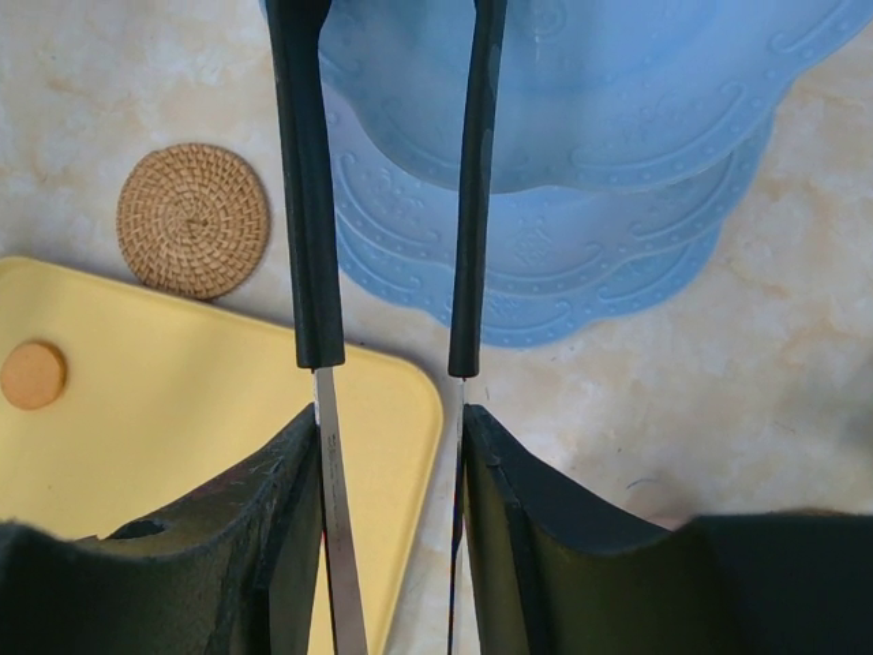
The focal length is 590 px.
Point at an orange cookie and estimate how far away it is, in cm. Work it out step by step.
Pixel: (33, 374)
Endpoints: (33, 341), (33, 408)
Size in pixels = 408 - 341 = 67 px
Actual size ~ 4.2 cm
Distance = focal length * actual size / size in pixels = 590 * 4.2 / 67 = 37.0 cm
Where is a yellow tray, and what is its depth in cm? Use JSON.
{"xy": [190, 388], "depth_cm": 36.4}
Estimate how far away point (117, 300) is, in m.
0.37
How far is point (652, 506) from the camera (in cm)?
34.6
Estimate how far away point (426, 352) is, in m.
0.36
